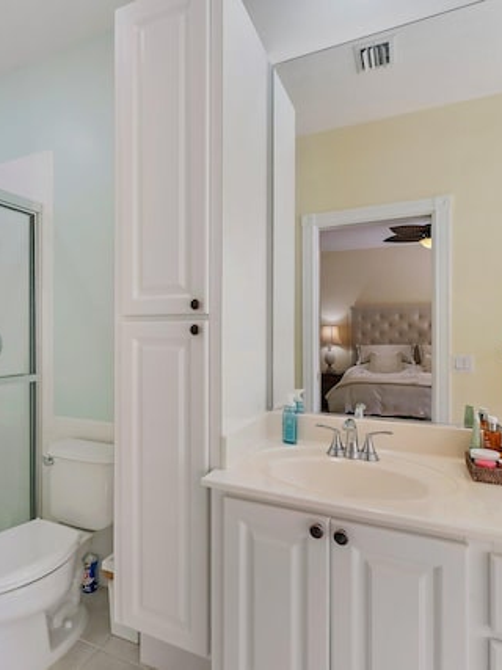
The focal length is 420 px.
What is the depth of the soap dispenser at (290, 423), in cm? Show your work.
Opposite edges: (292, 396), (291, 444)
Physical span ≈ 16.9 cm
Span in the image = √((292 - 291)² + (444 - 396)²) = 48 px
Distance = focal length × physical span / span in the image = 420 × 16.9 / 48 = 147.9 cm
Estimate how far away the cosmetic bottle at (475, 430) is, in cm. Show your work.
Opposite edges: (475, 409), (475, 448)
Physical span ≈ 11.6 cm
Span in the image = 448 - 409 = 39 px
Distance = focal length × physical span / span in the image = 420 × 11.6 / 39 = 124.9 cm
